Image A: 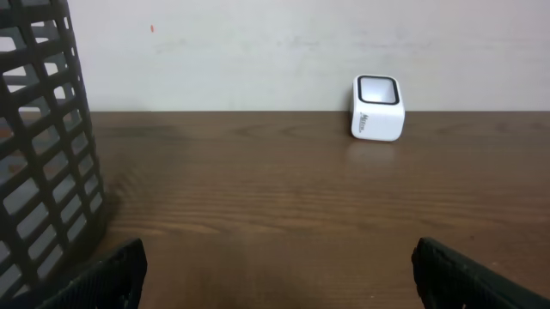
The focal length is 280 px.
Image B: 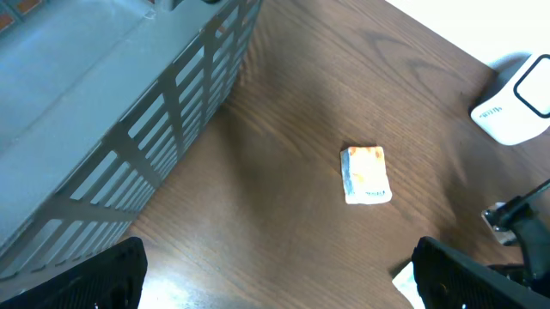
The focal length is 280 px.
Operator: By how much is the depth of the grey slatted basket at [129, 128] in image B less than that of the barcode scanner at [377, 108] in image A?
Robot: 355 mm
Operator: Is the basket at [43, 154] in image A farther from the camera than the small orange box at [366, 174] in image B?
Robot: no
